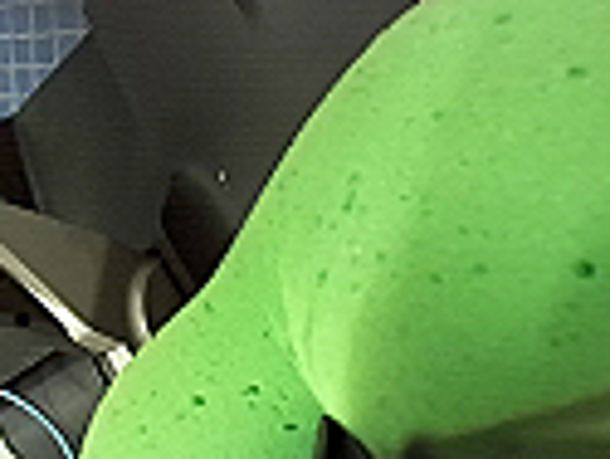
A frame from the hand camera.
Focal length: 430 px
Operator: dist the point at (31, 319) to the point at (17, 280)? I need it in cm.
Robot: 2.4 cm.
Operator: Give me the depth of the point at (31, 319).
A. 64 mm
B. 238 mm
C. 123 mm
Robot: B. 238 mm
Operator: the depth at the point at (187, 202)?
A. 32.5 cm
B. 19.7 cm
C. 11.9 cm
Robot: A. 32.5 cm
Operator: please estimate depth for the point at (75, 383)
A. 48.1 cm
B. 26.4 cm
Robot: B. 26.4 cm
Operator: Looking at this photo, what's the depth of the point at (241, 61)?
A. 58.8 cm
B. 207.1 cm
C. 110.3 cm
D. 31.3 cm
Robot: D. 31.3 cm
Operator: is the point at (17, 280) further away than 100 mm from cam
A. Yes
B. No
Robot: A. Yes
